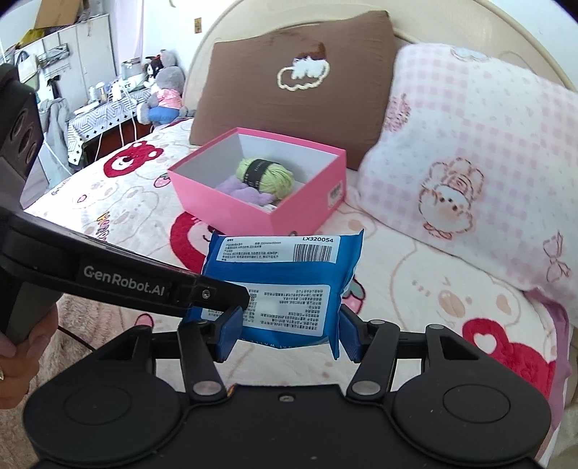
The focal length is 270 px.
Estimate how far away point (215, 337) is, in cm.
9.1
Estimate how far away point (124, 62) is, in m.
1.144
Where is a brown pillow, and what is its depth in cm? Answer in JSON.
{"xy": [318, 82], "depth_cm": 48.9}
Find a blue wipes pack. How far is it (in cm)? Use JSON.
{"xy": [296, 279], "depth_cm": 14.8}
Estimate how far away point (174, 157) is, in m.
0.760
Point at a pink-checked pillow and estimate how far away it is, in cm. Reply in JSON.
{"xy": [470, 168], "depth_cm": 34.3}
